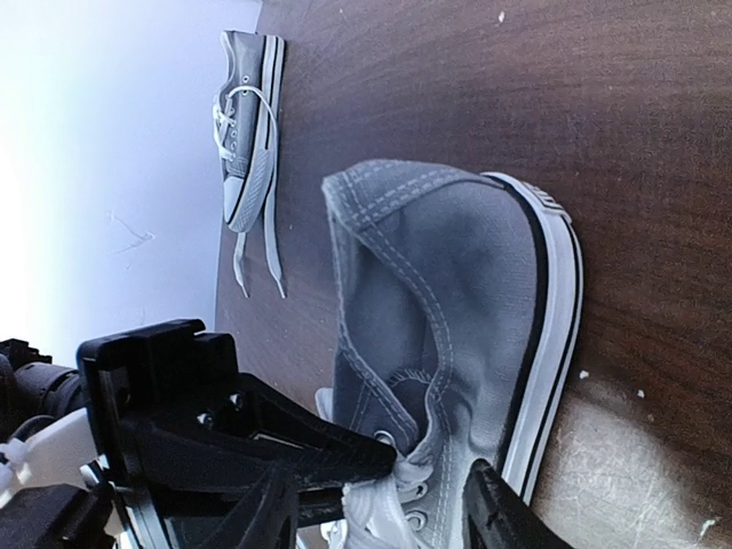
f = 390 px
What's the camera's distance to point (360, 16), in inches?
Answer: 10.0 in
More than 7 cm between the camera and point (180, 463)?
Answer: yes
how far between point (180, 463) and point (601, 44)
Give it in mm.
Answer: 198 mm
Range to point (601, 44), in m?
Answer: 0.104 m
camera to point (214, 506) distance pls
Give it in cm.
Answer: 10.8 cm
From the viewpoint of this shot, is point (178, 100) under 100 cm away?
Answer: yes
